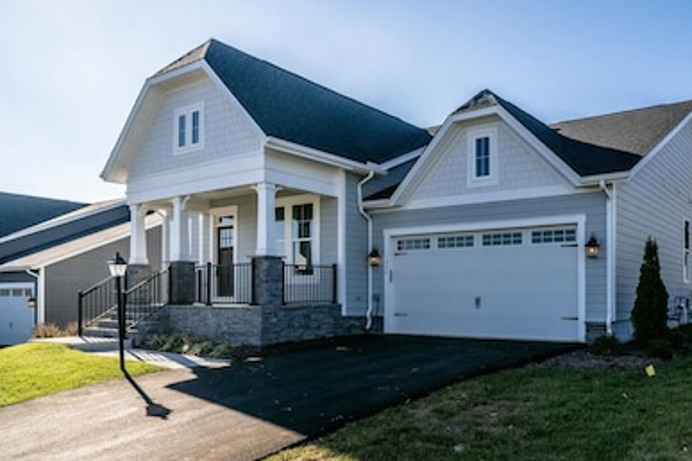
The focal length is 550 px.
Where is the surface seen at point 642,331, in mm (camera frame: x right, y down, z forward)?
(5794, 1950, 9833)

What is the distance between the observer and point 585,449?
450cm

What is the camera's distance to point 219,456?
5.18 m

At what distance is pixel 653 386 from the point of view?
6796 mm

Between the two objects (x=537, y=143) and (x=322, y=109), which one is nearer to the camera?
(x=537, y=143)

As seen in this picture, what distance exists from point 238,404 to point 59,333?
1255 centimetres

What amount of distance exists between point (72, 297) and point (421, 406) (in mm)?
18521

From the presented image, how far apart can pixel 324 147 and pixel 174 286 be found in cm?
527

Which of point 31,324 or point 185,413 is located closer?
point 185,413

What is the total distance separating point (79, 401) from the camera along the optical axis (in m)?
8.18

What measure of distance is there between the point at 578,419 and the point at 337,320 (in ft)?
29.4

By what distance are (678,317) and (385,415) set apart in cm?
1225

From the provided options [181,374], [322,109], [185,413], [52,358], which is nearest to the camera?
[185,413]

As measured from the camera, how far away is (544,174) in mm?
11777

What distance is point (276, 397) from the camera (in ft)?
24.1

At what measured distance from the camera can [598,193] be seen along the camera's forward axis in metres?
11.0

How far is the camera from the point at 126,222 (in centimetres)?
2721

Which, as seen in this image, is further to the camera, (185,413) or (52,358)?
(52,358)

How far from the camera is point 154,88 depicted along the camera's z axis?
15658 mm

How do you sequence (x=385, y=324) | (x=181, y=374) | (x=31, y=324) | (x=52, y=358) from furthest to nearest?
1. (x=31, y=324)
2. (x=385, y=324)
3. (x=52, y=358)
4. (x=181, y=374)

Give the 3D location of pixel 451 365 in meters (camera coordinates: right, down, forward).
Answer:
(1.76, 2.25, 8.78)

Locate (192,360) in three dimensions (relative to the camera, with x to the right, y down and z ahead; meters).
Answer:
(-3.06, 2.66, 11.37)

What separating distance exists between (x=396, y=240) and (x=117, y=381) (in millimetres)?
7386
